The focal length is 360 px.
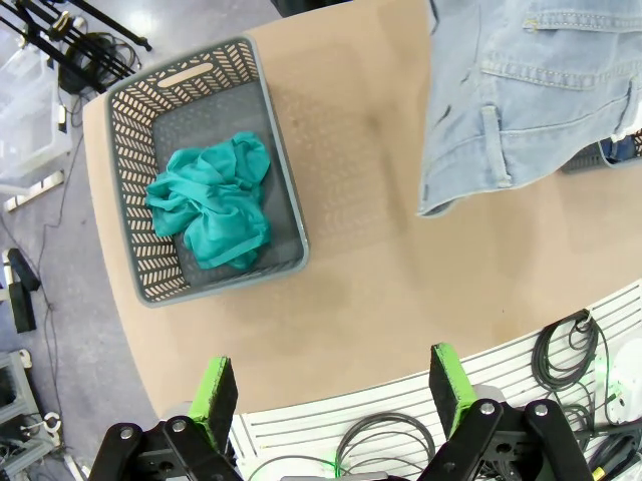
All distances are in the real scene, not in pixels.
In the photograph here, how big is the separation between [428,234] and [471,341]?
0.177m

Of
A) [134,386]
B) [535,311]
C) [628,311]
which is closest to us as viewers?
[535,311]

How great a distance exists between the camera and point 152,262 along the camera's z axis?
46.2cm

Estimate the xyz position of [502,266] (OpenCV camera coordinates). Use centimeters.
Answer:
(27.4, 3.6, 49.8)

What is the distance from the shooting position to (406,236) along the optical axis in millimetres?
508

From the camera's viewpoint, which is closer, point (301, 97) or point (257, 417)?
point (301, 97)

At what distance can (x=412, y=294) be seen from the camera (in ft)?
1.669

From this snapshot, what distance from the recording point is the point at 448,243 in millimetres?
504

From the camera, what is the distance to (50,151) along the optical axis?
54.37 inches

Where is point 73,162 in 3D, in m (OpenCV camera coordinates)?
(-1.195, -0.386, 1.451)

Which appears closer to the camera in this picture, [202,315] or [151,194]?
[151,194]

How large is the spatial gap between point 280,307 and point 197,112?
0.327m

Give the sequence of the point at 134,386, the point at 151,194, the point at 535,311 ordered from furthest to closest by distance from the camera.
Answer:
1. the point at 134,386
2. the point at 535,311
3. the point at 151,194

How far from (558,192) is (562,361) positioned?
384mm

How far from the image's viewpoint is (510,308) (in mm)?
498

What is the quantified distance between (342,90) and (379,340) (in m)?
0.375

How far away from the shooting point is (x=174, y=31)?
4.689 feet

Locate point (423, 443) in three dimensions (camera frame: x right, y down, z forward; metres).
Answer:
(0.214, 0.414, 0.645)

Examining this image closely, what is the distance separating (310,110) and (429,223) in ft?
0.793

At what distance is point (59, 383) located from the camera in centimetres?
145.5

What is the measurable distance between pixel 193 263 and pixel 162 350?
0.526ft

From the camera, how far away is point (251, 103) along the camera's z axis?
518 mm

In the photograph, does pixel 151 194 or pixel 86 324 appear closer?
pixel 151 194
